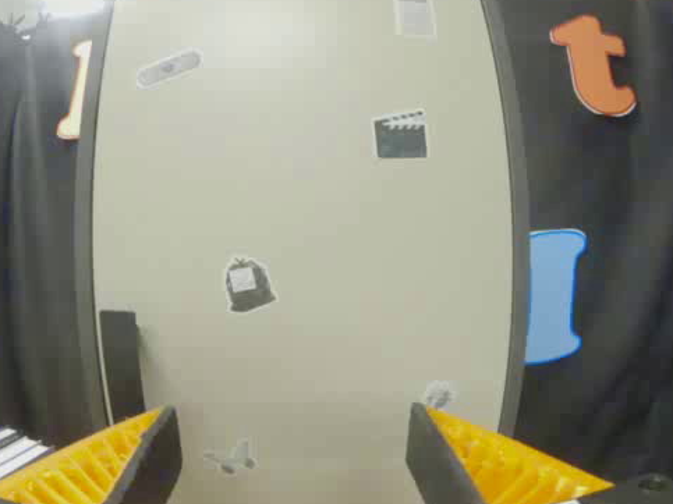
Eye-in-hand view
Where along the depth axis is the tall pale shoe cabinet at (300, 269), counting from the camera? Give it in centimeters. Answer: Approx. 34.5 cm.
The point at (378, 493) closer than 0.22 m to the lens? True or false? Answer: False.
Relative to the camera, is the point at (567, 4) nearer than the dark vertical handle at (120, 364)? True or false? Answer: False.
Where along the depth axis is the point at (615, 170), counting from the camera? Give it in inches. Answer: Approx. 32.3 in.
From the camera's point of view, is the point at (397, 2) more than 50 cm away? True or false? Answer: False.
